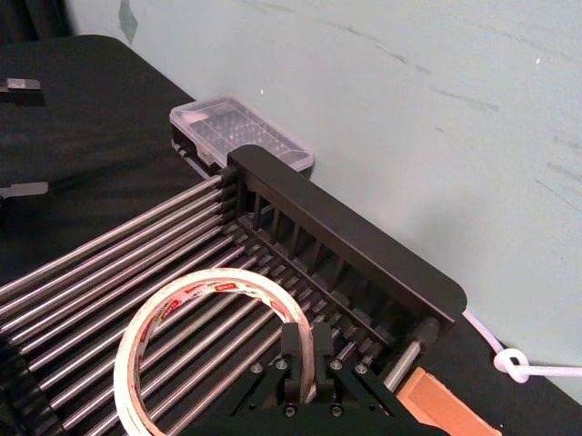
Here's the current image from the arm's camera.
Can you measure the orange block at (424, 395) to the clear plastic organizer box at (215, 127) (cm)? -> 32.5
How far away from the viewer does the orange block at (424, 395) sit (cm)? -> 25.5
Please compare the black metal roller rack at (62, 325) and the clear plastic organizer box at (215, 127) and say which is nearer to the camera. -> black metal roller rack
